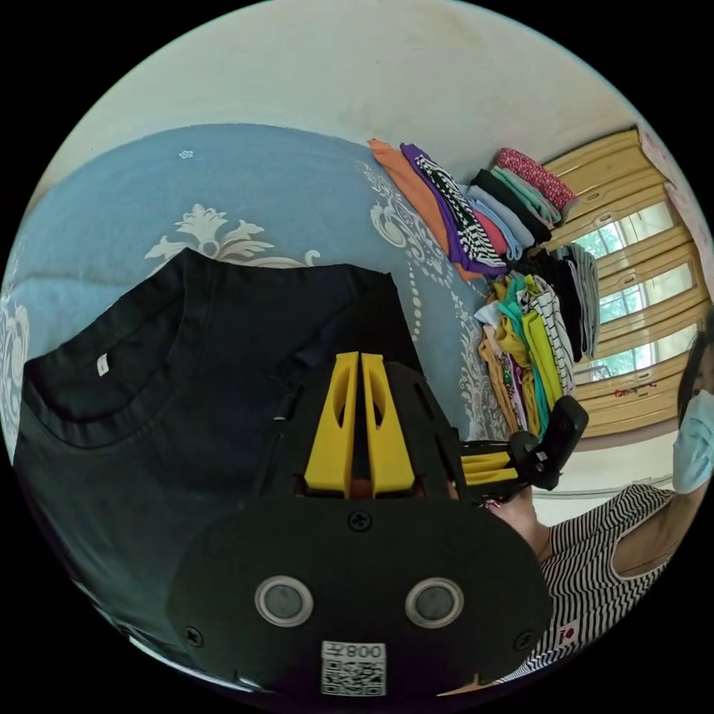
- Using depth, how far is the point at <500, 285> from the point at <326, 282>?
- The estimated distance from the point at <326, 282> to the point at <500, 285> is 24.3 inches.
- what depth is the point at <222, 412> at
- Looking through the camera, the point at <222, 412> is about 6.9 inches away.
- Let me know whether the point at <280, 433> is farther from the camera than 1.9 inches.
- yes
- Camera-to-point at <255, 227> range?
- Measured from the camera, the point at <255, 227> is 9.0 inches away.
